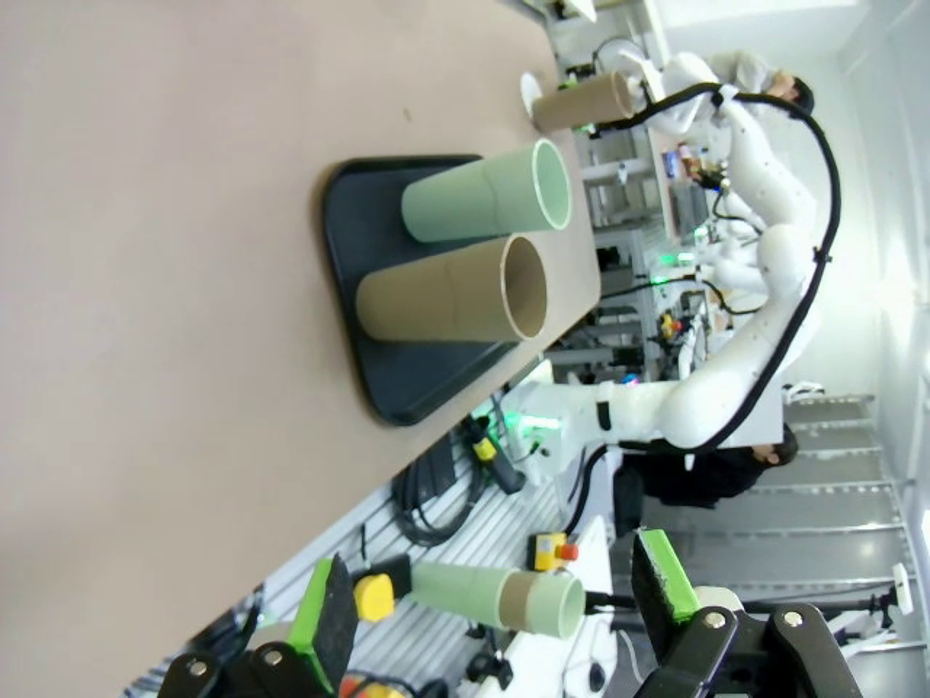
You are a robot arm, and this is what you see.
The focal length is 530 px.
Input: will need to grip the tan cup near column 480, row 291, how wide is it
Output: Something like 7.3 cm.
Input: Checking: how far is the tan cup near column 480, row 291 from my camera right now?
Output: Around 39.3 cm.
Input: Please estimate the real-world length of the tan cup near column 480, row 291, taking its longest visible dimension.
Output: Best guess, 16.8 cm.
